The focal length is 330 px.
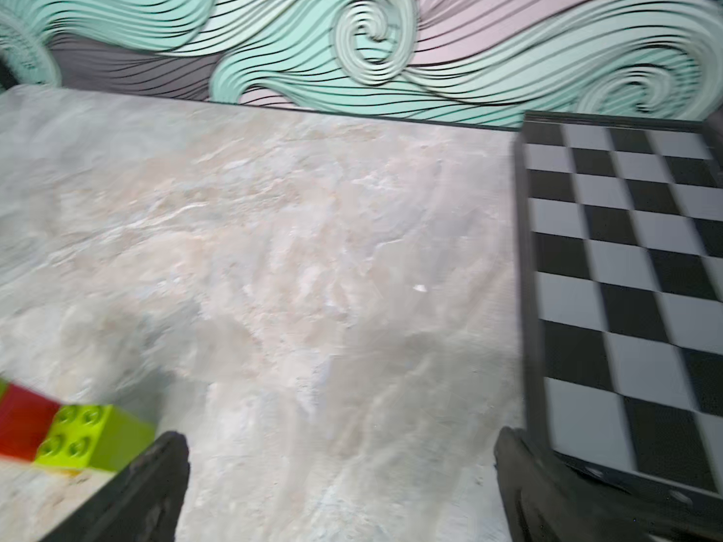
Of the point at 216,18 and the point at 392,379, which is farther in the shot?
the point at 216,18

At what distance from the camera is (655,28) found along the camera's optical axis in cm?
38.4

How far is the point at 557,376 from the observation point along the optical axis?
0.22m

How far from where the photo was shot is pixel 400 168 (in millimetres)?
384

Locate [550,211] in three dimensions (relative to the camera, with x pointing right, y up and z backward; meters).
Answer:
(0.159, 0.047, -0.292)

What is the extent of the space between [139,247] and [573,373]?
0.39 m

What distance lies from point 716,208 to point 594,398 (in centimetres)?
20.9

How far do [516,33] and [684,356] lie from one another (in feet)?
1.20

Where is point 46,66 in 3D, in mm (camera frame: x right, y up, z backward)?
(-566, 343, -536)

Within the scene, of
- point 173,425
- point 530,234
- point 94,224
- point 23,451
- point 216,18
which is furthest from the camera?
point 216,18

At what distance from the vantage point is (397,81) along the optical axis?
1.534 ft

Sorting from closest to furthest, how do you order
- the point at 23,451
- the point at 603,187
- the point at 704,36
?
the point at 23,451
the point at 603,187
the point at 704,36

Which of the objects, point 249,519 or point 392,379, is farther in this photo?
point 392,379

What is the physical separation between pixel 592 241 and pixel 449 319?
12.4 centimetres

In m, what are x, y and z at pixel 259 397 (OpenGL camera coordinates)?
(-0.078, -0.090, -0.250)

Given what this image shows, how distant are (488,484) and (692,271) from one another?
0.680ft

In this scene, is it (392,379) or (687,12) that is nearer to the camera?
(392,379)

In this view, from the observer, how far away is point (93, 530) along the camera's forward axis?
6.2 centimetres

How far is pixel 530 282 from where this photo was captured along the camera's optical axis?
0.27 meters

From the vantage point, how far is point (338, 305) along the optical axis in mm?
291

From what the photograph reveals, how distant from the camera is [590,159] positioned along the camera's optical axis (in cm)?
32.6

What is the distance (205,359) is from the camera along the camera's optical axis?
0.870 ft

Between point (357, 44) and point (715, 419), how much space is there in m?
0.48
